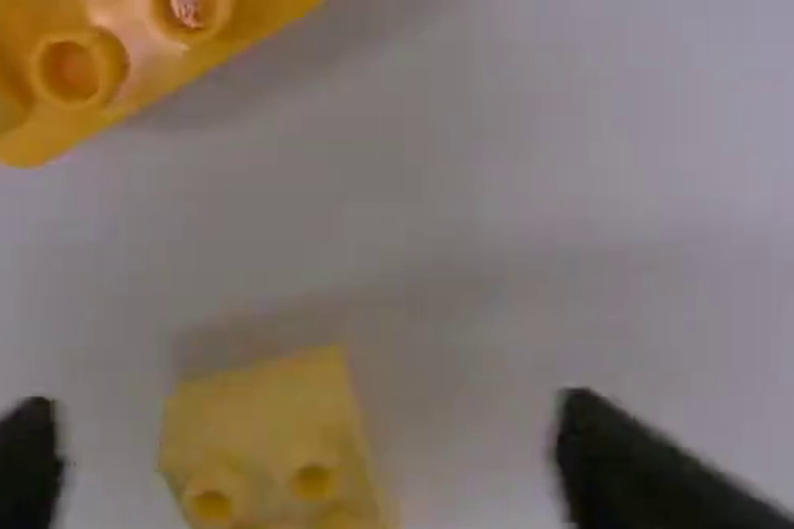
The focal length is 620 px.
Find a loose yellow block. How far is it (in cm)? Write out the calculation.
Location: (272, 423)
Opposite edges: (178, 506), (370, 457)
Apparent size = √((370 − 178)² + (506 − 457)²) = 198 px
Physical size ≈ 3.0 cm
Distance from the camera = focal length × physical size ÷ apparent size = 620 × 3.0 ÷ 198 = 9.4 cm
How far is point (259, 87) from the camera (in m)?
0.09
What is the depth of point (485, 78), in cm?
9.4
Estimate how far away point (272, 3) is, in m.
0.07
